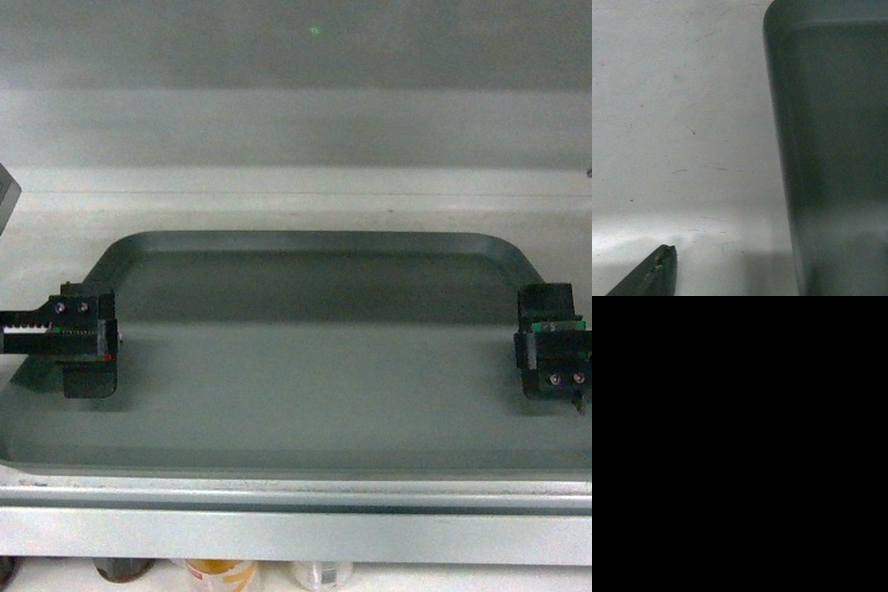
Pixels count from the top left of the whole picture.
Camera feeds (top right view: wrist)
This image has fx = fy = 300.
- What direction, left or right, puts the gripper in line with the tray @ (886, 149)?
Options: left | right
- right
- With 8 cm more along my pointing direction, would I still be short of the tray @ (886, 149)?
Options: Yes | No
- No
